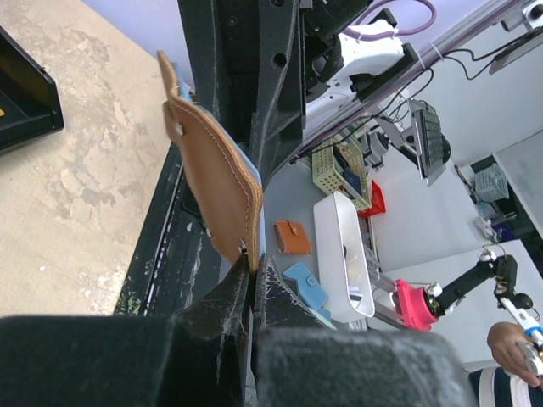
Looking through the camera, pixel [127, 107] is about 24 in away.
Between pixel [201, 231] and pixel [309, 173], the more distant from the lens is pixel [309, 173].
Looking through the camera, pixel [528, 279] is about 83 in away.
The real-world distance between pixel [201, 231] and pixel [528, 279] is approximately 93 in.
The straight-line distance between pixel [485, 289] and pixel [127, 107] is 95 in.
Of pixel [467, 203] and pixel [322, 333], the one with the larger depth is pixel [467, 203].
